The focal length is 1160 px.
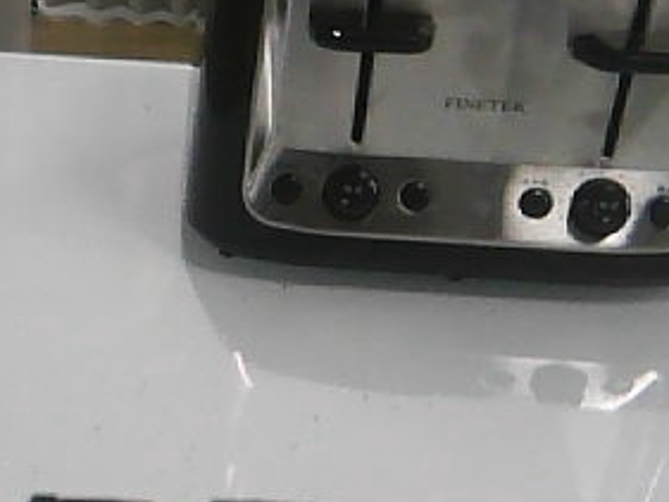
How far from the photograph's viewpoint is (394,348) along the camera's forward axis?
524 mm

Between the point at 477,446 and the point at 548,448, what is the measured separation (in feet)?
0.09

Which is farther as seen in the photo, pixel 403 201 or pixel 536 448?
pixel 403 201

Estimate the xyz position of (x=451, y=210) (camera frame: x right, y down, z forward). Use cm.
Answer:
(5.4, -1.9, 56.3)

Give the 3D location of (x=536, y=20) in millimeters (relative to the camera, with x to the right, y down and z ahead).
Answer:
(87, -101, 538)

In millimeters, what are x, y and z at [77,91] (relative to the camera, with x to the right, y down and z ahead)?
(-182, -114, 823)

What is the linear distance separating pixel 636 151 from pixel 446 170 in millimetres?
86

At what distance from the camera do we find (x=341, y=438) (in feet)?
1.48

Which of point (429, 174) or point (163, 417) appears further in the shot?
point (429, 174)

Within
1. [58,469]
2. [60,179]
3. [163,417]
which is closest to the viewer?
[58,469]

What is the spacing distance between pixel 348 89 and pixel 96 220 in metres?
0.16

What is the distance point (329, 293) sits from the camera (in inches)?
22.32

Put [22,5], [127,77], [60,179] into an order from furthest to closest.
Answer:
[22,5] > [127,77] > [60,179]

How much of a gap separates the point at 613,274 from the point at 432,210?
0.303 feet

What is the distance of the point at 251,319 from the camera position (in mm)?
534

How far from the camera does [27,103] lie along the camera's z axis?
0.79 m

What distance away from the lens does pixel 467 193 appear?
563mm

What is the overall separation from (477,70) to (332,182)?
81 millimetres

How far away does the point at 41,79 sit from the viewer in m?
0.84

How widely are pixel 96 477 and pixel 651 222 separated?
0.30m

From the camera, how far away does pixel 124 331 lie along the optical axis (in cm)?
50.9

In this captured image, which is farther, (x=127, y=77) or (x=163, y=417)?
(x=127, y=77)

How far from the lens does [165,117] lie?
79.1 cm
